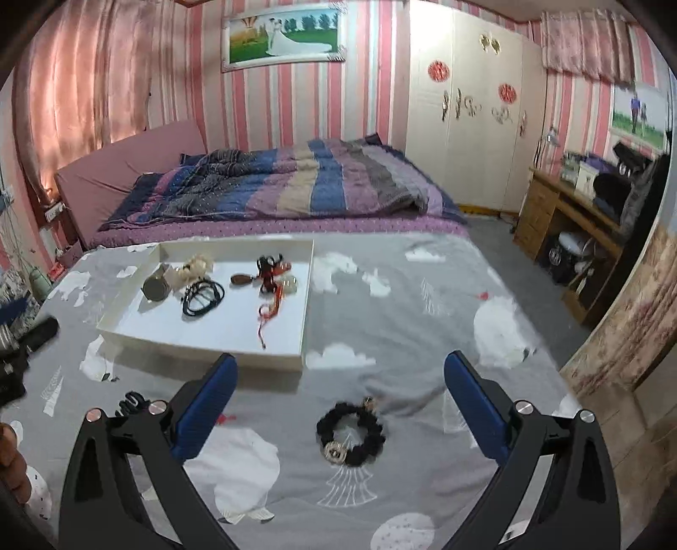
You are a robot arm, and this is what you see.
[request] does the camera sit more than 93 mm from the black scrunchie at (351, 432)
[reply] yes
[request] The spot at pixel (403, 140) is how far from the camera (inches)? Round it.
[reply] 87
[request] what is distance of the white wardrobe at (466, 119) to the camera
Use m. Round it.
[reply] 1.91
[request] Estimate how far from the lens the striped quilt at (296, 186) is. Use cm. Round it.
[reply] 137
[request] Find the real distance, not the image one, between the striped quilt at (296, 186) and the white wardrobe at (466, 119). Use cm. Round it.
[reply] 182
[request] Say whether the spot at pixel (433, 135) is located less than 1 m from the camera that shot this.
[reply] no
